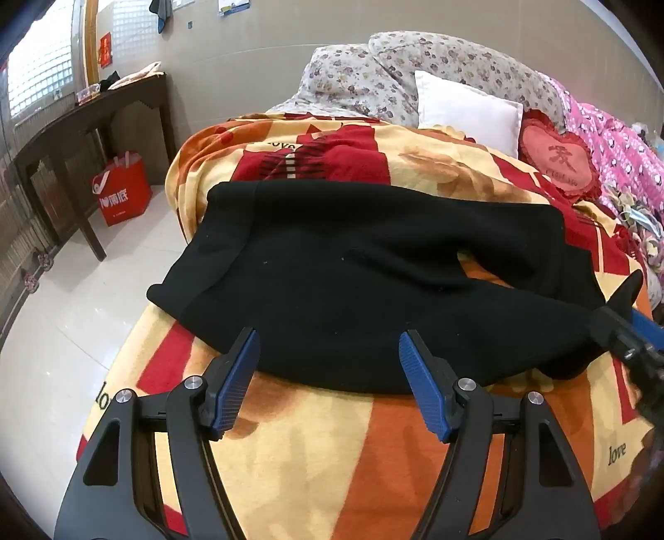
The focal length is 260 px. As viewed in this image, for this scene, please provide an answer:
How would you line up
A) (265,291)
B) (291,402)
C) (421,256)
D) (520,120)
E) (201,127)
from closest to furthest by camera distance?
(291,402), (265,291), (421,256), (520,120), (201,127)

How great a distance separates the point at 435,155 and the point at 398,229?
22.4 cm

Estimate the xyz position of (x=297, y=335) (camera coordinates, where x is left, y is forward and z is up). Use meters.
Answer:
(0.023, 0.188, -0.048)

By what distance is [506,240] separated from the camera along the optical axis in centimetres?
22.5

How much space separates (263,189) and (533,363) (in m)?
0.30

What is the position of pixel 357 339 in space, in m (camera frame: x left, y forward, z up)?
(-0.021, 0.187, -0.051)

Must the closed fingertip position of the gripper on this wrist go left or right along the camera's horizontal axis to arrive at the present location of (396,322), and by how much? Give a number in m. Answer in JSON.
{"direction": "right", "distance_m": 0.053}

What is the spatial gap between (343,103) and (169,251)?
964 mm

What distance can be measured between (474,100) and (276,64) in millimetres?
923

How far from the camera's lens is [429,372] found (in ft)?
0.27

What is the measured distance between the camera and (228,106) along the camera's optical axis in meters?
1.12

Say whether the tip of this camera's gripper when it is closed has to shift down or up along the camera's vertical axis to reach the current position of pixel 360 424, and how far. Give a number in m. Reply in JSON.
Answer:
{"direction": "down", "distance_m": 0.071}

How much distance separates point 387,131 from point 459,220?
0.24 meters

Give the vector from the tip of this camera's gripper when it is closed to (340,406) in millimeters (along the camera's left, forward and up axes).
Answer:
(-8, 32, -60)

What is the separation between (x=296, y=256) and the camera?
240mm

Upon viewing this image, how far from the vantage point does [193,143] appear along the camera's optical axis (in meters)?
0.43

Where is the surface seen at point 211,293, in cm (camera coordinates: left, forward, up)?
(10.1, 20.3, -1.9)

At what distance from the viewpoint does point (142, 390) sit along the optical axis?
0.15 metres

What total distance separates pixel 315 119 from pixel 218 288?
52.1cm

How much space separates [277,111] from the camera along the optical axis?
0.76 meters

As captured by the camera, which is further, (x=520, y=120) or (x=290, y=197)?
(x=520, y=120)

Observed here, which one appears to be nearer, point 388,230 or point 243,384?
point 243,384

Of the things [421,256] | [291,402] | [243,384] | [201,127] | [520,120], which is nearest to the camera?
[243,384]

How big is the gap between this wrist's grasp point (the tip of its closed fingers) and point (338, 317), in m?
0.07

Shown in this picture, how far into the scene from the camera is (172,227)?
1.13 meters

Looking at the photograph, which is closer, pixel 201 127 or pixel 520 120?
pixel 520 120

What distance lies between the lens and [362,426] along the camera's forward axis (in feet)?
0.50
